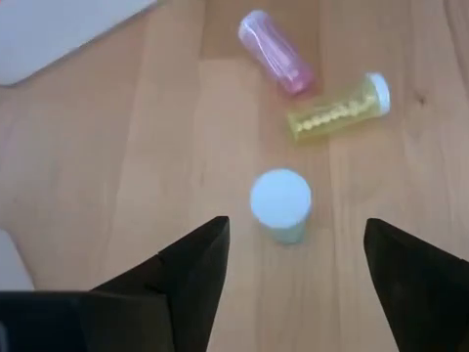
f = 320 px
sideways offset the purple bottle near <274, 52> vs gripper
Answer:
0.008 meters left
Sideways distance, fingertips to the yellow-green bottle near <338, 110>?
Answer:
0.033 meters right
How far does the upright pale teal bottle near <281, 204> sit to either side of the jaws?
Answer:
0.005 meters left
